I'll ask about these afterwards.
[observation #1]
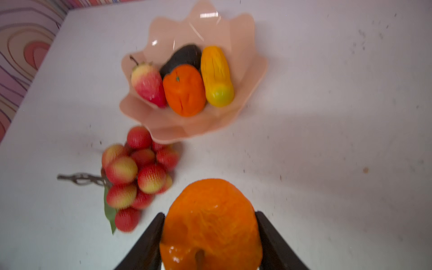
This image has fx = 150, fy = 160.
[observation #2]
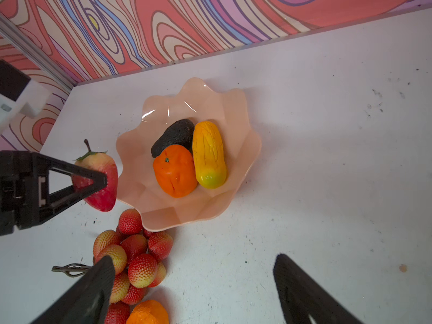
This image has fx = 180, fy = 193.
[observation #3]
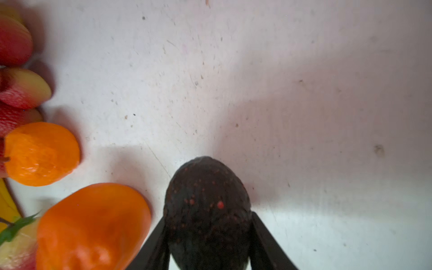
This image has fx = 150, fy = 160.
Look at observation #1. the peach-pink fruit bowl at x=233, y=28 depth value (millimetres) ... 270
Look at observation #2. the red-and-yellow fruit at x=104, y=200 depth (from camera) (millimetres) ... 227
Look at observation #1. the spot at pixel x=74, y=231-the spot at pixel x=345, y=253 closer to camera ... spot at pixel x=345, y=253
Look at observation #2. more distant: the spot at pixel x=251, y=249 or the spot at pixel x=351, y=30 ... spot at pixel x=351, y=30
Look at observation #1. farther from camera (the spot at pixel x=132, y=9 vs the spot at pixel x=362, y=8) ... spot at pixel x=132, y=9
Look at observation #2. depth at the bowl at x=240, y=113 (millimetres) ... 300
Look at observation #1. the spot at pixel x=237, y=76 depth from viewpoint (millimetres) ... 274
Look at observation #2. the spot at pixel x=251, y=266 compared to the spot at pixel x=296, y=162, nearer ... spot at pixel x=251, y=266
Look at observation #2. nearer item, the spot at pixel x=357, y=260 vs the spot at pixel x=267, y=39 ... spot at pixel x=357, y=260
